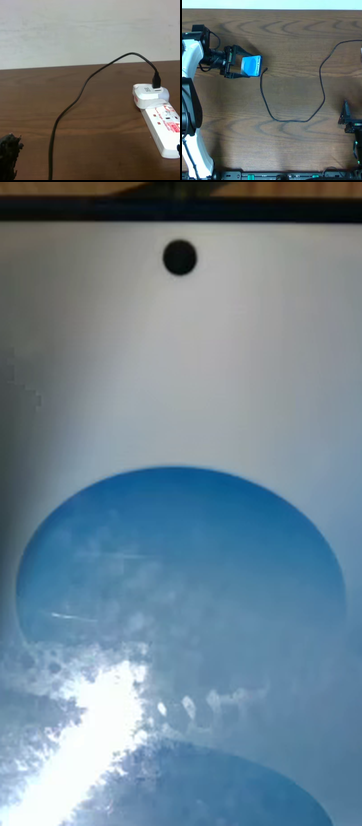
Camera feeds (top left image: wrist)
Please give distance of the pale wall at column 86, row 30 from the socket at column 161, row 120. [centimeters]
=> 39.7
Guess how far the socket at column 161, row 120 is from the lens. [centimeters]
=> 30.9
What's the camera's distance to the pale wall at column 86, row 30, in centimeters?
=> 56.3
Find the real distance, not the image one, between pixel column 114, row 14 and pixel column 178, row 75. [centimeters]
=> 29.0
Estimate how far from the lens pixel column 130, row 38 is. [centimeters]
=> 58.0
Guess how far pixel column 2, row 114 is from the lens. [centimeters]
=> 39.8
